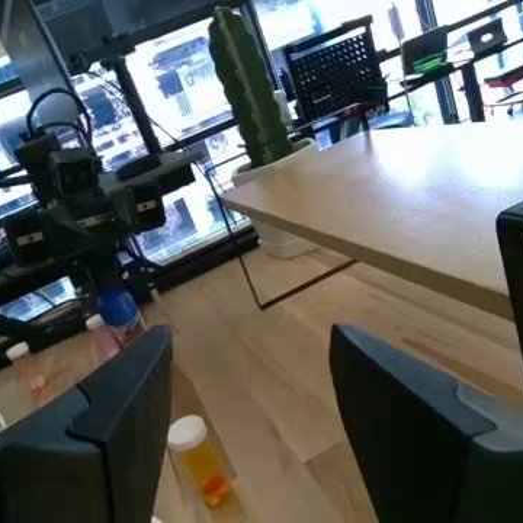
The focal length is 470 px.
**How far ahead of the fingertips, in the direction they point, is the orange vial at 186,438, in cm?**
15.2

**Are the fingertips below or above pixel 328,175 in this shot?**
below

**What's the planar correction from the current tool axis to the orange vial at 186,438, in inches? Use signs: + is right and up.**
(-1.1, -6.2)

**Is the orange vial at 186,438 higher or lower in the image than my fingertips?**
lower

